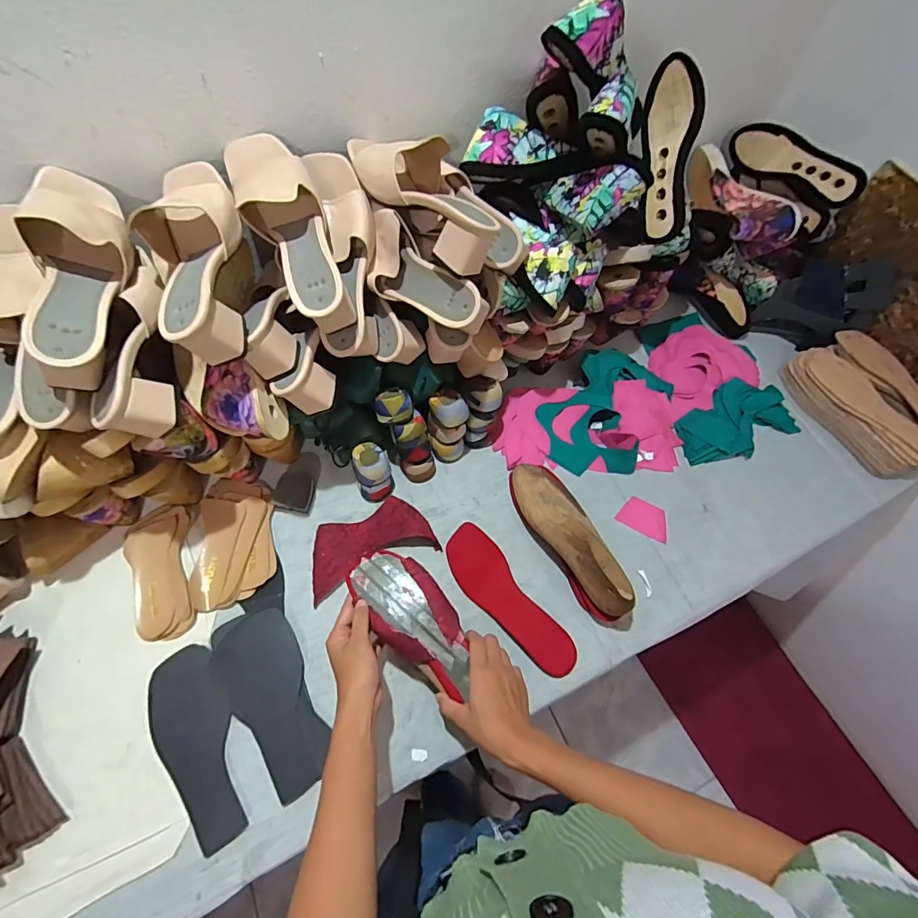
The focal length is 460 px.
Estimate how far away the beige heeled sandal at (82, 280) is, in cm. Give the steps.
Edge pixels: (66, 169), (79, 390)
True size ≈ 21.7 cm
Size in the image = √((79 − 66)² + (390 − 169)²) = 221 px
Distance from the camera = focal length × true size / size in the image = 460 × 21.7 / 221 = 45.2 cm
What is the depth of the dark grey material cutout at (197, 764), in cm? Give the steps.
Edge pixels: (169, 656), (227, 845)
True size ≈ 23.5 cm
Size in the image = √((227 − 169)² + (845 − 656)²) = 198 px
Distance from the camera = focal length × true size / size in the image = 460 × 23.5 / 198 = 54.6 cm
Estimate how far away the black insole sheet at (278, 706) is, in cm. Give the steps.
Edge pixels: (235, 618), (317, 782)
True size ≈ 22.9 cm
Size in the image = √((317 − 235)² + (782 − 618)²) = 183 px
Distance from the camera = focal length × true size / size in the image = 460 × 22.9 / 183 = 57.6 cm
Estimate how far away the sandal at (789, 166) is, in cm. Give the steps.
Edge pixels: (730, 138), (863, 190)
True size ≈ 25.6 cm
Size in the image = √((863 − 730)² + (190 − 138)²) = 143 px
Distance from the camera = focal length × true size / size in the image = 460 × 25.6 / 143 = 82.3 cm
